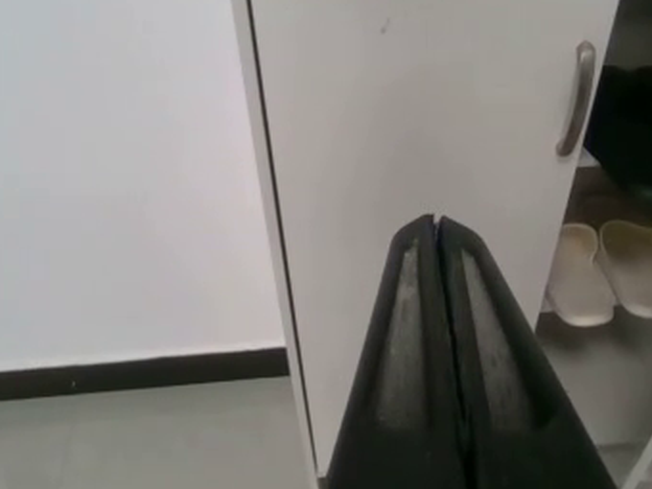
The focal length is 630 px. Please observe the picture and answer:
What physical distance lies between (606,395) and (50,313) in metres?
0.79

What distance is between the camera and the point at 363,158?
0.45 metres

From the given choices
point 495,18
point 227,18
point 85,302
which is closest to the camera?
point 495,18

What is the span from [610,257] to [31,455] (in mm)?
868

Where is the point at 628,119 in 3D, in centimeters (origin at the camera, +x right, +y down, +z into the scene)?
(28.7, -11.9, 58.1)

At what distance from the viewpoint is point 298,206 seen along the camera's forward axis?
0.48m

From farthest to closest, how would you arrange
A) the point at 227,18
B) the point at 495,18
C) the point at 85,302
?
1. the point at 85,302
2. the point at 227,18
3. the point at 495,18

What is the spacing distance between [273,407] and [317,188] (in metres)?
0.62

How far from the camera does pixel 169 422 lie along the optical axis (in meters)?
0.99

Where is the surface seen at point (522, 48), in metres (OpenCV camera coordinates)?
(0.129, -0.129, 0.410)

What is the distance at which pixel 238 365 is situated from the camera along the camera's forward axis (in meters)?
1.01

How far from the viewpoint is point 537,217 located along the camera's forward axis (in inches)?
20.11

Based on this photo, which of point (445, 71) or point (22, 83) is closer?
point (445, 71)

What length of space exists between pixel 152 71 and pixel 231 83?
8.3cm

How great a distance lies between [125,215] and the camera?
0.82 m

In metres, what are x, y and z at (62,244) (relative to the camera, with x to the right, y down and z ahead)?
(-0.340, 0.000, 0.852)

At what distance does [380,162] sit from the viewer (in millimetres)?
458

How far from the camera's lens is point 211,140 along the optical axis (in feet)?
2.50

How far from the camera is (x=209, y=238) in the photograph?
0.86 meters

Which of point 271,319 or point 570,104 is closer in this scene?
point 570,104

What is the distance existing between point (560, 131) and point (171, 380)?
0.77 meters

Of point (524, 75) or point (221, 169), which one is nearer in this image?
point (524, 75)

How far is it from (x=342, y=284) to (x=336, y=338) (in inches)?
2.76
